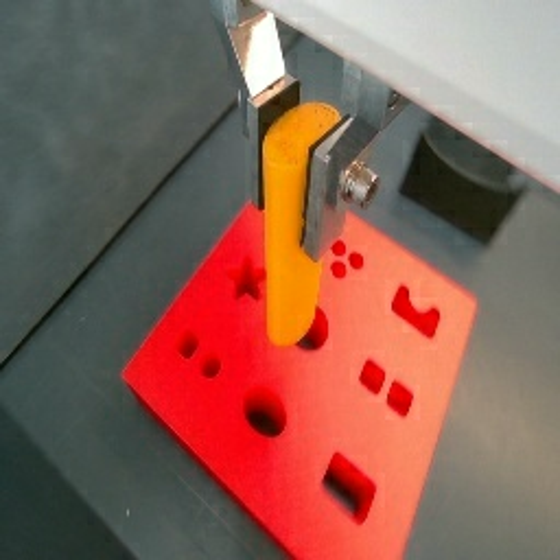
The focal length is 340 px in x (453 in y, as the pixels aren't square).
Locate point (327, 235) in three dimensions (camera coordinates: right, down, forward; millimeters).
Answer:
(20, -13, 128)

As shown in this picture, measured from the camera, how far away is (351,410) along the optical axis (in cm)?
27.2

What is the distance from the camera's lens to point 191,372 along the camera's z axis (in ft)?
0.915

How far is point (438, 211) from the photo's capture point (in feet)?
1.394

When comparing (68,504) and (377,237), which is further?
(377,237)

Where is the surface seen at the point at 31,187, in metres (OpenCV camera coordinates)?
(-0.235, -0.070, 0.330)

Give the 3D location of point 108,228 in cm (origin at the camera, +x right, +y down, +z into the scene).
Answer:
(-18.4, -4.5, 38.0)

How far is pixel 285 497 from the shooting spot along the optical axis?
0.802ft

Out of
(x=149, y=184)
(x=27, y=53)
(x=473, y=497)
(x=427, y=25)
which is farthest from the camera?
(x=149, y=184)

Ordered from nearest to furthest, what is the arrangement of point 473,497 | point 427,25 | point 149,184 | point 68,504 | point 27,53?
point 427,25, point 68,504, point 473,497, point 27,53, point 149,184

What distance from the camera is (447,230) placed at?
0.421 metres

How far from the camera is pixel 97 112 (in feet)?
1.211

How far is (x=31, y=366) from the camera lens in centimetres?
32.6

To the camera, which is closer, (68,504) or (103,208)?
(68,504)

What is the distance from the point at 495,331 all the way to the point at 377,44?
37.2 centimetres

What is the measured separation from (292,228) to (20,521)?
0.229 m

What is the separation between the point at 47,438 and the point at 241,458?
0.597ft

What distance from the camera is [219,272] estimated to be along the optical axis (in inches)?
12.61

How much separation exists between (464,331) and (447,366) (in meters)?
0.035

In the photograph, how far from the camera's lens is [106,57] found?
0.374m

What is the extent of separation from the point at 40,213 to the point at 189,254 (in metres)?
0.148

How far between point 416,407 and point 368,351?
5.0cm

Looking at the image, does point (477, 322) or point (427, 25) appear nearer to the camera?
point (427, 25)
